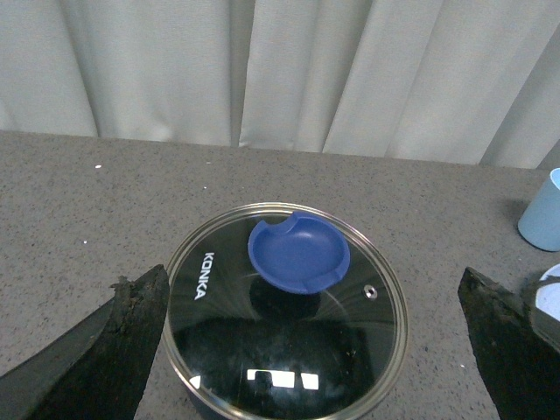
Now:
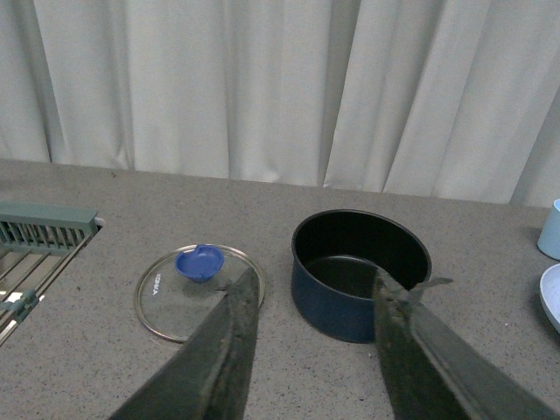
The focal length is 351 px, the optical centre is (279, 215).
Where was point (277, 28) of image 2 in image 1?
out of view
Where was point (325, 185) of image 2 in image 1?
[241, 143]
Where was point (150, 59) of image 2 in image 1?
out of view
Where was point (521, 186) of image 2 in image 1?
[496, 141]
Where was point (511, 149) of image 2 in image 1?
[495, 93]
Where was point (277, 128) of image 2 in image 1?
[157, 57]
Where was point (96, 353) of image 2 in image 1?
out of view
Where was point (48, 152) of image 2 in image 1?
out of view
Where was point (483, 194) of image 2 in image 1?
[451, 153]
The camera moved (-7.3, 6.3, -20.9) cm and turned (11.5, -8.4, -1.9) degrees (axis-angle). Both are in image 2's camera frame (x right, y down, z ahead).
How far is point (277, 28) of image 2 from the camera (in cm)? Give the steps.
In image 1: out of view, so can't triangulate
Depth ≈ 57.6 cm
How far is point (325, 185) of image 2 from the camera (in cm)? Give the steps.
In image 1: (241, 143)
Lens distortion: small
Without the rotation = (241, 143) rotated by (-11.5, 8.4, 1.9) degrees = (294, 214)
Disparity in x = 294 - 325 = -31 px
Pixels from centre = 294 - 279 = 15 px
Depth = (focal length × move right - pixels from centre × move ahead) / disparity = (351 × (-7.3) - 15 × (-20.9)) / (-31) = (-2562.3 - (-313.5)) / (-31) = -2248.8 / (-31) = 72.5 cm
